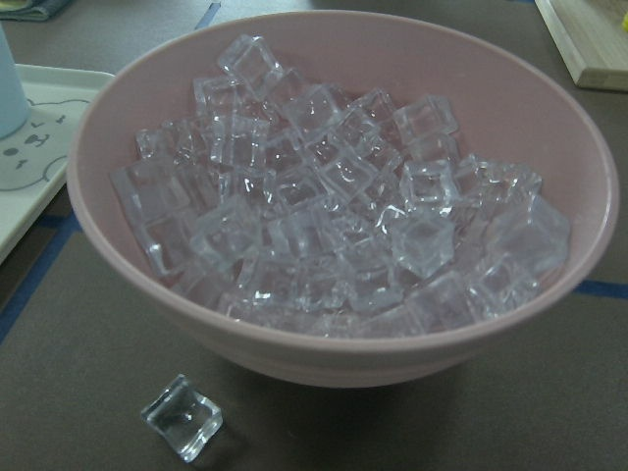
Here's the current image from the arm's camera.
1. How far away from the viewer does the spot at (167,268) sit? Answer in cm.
18.0 centimetres.
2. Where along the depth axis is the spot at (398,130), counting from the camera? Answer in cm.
24.6 centimetres.
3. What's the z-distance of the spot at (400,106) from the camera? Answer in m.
0.257 metres.
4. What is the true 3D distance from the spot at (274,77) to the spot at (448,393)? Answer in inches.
7.1 inches.
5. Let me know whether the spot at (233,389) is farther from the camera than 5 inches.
Yes.
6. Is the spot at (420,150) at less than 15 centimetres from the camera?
No.
